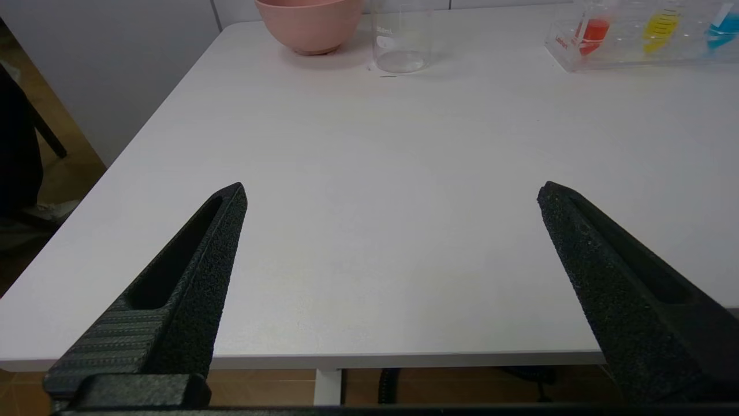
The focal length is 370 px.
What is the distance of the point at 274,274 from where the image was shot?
0.854 feet

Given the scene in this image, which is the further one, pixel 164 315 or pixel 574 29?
pixel 574 29

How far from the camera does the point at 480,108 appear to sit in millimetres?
395

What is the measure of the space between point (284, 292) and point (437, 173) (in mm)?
163

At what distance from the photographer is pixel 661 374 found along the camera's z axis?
0.225 feet

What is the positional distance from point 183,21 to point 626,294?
30.40 inches

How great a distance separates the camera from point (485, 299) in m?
0.236

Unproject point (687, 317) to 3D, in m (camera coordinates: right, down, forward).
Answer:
(0.060, 0.021, 0.069)

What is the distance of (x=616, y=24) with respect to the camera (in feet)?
1.428

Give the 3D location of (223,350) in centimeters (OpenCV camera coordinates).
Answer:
(-8.6, 8.7, 22.3)

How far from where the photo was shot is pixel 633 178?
11.96 inches

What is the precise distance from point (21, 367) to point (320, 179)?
0.236 m

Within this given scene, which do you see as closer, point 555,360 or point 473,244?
point 555,360

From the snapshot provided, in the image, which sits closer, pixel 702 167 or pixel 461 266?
pixel 461 266

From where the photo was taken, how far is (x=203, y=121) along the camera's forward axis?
1.362 feet

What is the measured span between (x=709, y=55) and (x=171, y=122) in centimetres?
62.8

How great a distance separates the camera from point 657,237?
261mm

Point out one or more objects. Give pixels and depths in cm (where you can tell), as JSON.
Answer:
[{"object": "floor", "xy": [58, 173], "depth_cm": 168.7}, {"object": "beaker", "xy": [402, 37]}]
